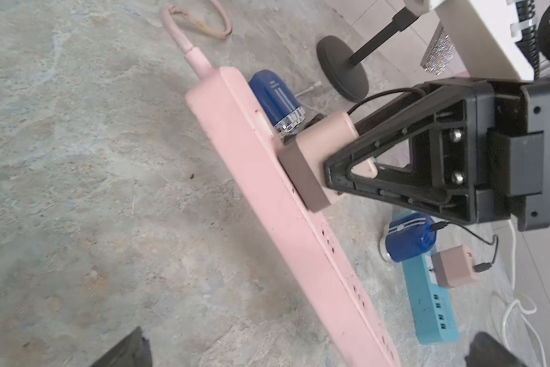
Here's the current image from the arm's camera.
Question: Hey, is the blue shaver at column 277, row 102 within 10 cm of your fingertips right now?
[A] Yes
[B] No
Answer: B

